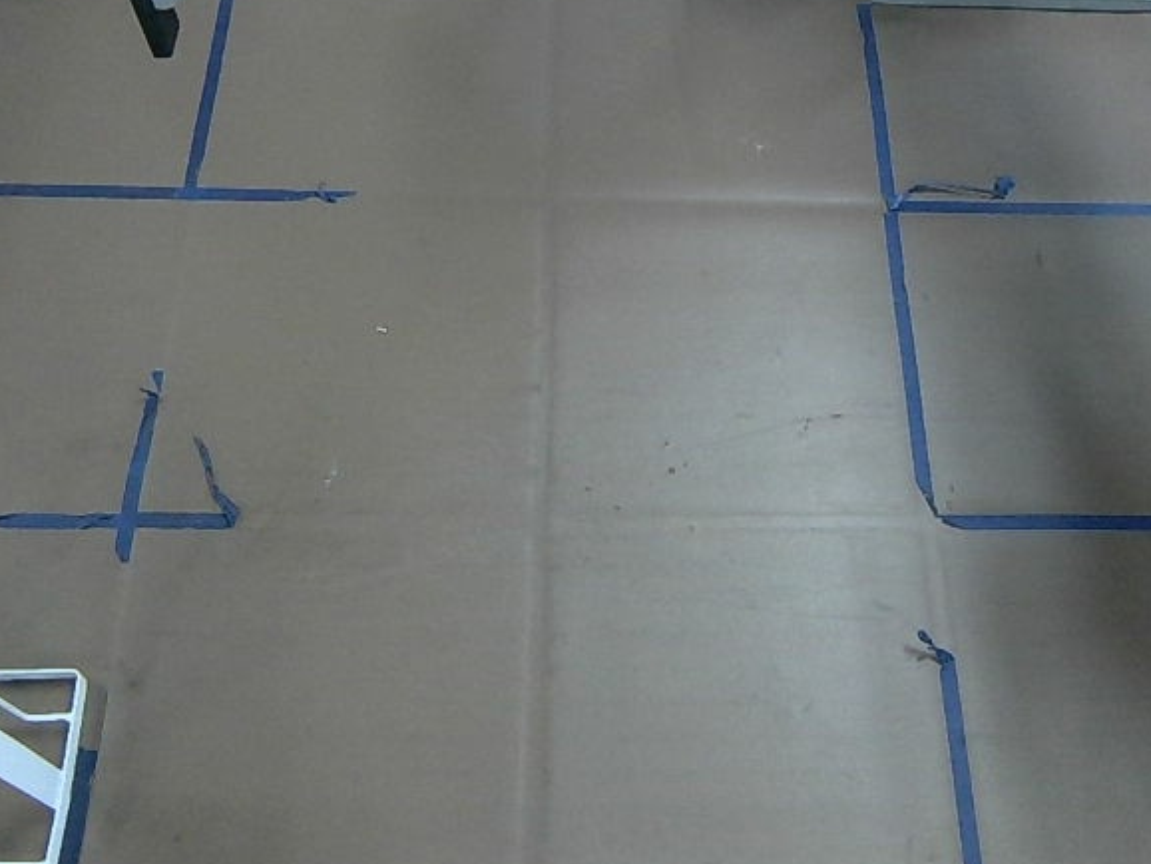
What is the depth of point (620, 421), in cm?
88.9
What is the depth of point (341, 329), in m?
0.911
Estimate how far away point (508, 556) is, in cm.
83.9
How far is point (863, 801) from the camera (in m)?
0.778
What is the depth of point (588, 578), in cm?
83.7
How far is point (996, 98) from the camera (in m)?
1.035
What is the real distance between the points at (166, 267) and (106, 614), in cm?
24.1
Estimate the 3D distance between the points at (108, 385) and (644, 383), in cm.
34.2
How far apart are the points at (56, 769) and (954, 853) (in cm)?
49.5
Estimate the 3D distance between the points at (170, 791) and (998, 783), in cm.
46.3
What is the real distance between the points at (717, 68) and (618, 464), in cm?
33.3
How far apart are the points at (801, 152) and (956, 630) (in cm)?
35.9
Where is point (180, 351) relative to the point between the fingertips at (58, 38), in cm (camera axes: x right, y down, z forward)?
-5.5, 14.1, 31.1
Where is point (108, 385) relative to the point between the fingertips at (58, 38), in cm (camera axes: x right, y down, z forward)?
-9.4, 16.2, 29.2
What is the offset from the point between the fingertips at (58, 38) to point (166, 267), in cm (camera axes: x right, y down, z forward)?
-7.5, 8.6, 34.3
